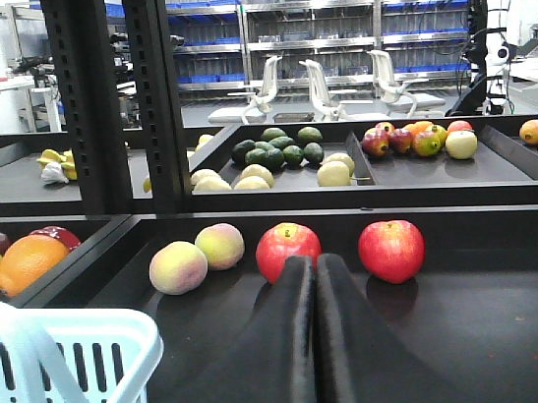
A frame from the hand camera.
Question: How far is the basket at (92, 378) in front of your fingers, counting only the direction they point (centimetres)?
Answer: 22.0 cm

Question: The basket at (92, 378) left of the gripper?
Answer: Yes

Question: What is the up/down distance the TCP must travel in the tool frame to align with the basket at (92, 378) (centimetres)?
Answer: Down: 23.8 cm

